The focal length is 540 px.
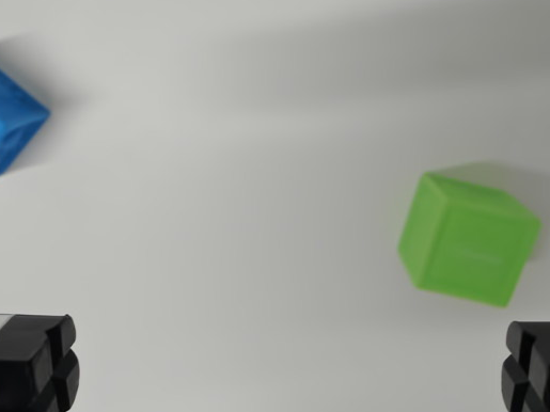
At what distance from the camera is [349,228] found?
13.65 inches

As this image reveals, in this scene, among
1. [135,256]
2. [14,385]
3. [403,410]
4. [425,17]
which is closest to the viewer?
[14,385]

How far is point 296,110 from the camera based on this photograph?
12.79 inches

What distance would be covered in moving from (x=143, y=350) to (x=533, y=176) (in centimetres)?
28.1

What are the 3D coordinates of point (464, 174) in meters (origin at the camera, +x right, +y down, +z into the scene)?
(0.118, -0.020, 0.333)

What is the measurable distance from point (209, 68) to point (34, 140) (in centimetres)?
11.6

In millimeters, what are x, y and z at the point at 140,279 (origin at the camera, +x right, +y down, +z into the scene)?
(-88, 48, 363)

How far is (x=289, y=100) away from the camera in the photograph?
1.060ft

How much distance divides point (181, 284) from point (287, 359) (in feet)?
0.297

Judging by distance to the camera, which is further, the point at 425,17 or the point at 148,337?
the point at 148,337

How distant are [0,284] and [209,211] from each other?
0.483 ft

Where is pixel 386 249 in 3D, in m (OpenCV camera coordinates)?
(0.072, 0.028, 0.350)

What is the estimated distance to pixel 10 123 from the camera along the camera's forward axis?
0.942ft

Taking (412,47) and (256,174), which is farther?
(256,174)

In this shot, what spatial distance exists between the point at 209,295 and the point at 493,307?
0.190m

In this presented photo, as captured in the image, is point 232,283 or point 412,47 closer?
point 412,47

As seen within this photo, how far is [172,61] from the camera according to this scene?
12.56 inches

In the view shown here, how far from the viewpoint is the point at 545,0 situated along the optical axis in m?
0.300

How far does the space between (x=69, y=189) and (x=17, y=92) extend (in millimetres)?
64

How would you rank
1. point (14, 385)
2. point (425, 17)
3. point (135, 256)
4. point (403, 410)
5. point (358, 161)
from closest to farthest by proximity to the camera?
point (14, 385) < point (425, 17) < point (358, 161) < point (135, 256) < point (403, 410)

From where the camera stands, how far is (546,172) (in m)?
0.330

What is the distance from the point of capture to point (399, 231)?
0.346m

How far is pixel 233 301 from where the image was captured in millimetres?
366
